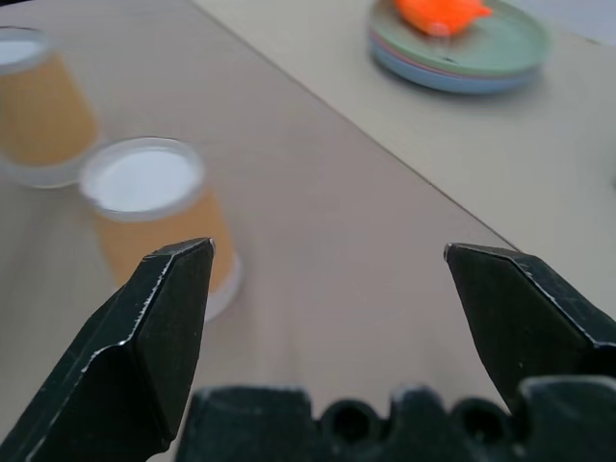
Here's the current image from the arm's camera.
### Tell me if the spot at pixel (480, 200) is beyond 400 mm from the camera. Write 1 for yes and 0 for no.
0

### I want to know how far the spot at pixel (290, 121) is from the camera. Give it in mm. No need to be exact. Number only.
350

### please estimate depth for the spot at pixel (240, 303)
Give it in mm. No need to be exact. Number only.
218

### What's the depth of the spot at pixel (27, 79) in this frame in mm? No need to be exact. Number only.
235

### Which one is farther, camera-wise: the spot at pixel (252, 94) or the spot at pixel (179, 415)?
spot at pixel (252, 94)

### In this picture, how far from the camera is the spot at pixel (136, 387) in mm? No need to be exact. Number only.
60

